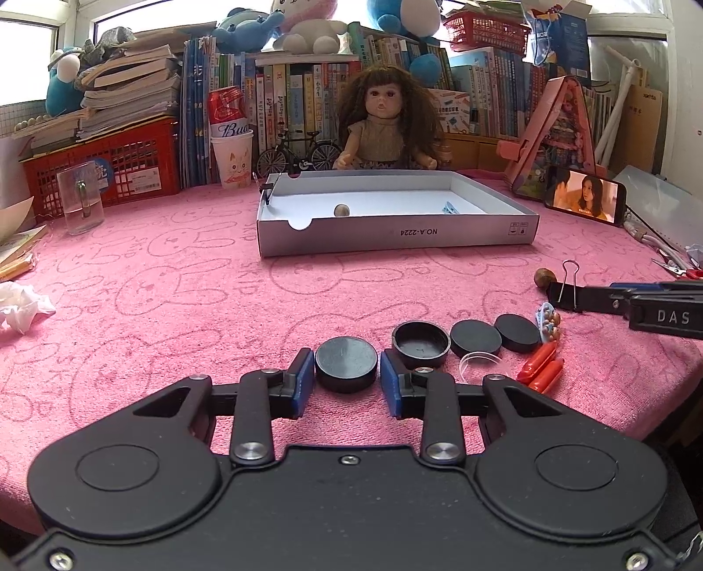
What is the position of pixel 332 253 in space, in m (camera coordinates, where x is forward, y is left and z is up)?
(0.293, 0.016, 0.022)

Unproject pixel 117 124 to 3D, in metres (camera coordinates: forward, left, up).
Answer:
(0.427, 0.415, 0.275)

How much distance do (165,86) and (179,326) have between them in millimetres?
484

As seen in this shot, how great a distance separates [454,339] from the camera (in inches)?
7.23

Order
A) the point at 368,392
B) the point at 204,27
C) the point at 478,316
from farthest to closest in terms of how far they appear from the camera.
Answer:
the point at 204,27, the point at 478,316, the point at 368,392

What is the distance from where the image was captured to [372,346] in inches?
6.86

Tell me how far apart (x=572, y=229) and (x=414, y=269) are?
0.297 m

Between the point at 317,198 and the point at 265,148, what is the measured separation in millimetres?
229

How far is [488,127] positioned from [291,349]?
0.695 metres

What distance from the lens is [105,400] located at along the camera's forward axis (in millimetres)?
135

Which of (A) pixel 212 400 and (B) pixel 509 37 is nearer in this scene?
(A) pixel 212 400

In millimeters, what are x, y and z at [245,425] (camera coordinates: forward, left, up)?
(69, 25, -35)

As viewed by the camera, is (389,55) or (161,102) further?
(389,55)

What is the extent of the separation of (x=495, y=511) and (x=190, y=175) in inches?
25.59

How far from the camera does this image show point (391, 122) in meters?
0.522

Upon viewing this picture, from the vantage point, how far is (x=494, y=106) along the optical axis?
0.628m

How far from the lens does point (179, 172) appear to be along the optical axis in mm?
538

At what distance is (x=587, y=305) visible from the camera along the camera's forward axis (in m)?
0.198

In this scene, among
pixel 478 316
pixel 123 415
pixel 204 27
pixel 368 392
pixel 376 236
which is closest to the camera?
pixel 123 415

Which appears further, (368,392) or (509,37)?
(509,37)

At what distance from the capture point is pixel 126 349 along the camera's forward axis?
17.2 cm

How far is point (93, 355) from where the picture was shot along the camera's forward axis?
0.536ft

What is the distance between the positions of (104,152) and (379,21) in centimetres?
60.9
